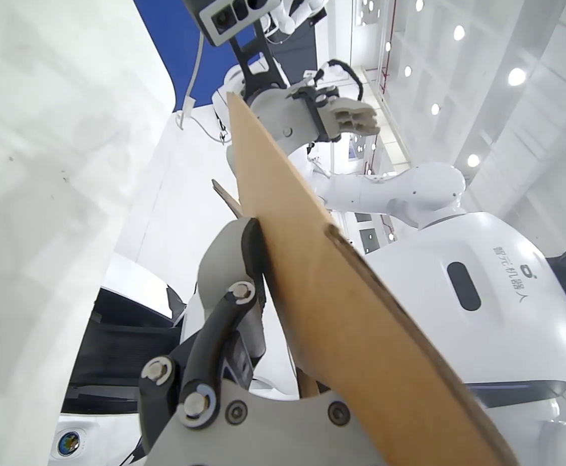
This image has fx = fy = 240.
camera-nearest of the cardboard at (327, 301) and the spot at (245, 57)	the cardboard at (327, 301)
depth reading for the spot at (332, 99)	0.19 m
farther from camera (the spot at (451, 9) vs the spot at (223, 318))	the spot at (451, 9)
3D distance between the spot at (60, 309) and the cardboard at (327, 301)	0.29 m
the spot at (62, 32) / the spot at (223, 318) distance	0.40 m
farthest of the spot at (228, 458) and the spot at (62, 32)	the spot at (62, 32)
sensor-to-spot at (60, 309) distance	0.23 m
